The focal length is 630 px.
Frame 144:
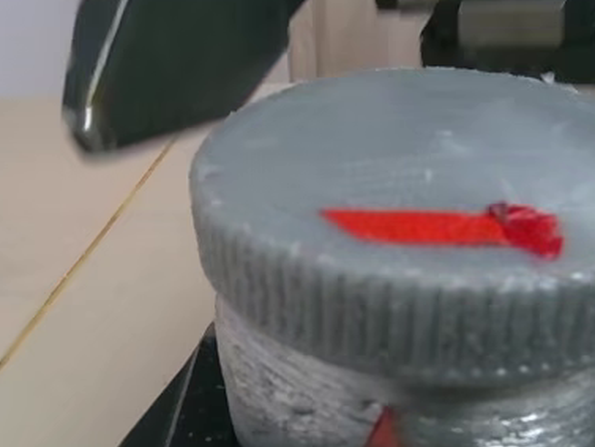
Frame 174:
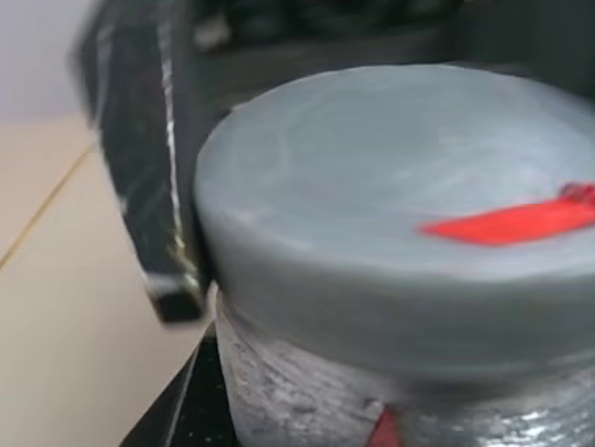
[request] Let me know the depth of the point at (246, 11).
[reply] 104 millimetres
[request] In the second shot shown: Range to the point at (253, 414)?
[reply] 59 millimetres
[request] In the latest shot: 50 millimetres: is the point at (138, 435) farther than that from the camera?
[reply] Yes
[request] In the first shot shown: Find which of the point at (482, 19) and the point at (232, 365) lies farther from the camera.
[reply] The point at (482, 19)
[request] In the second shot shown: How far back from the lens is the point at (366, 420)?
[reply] 52 millimetres
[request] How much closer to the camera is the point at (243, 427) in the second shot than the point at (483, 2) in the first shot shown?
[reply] 39 millimetres
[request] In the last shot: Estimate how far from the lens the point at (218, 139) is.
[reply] 64 millimetres
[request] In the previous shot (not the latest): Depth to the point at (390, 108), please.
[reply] 67 millimetres
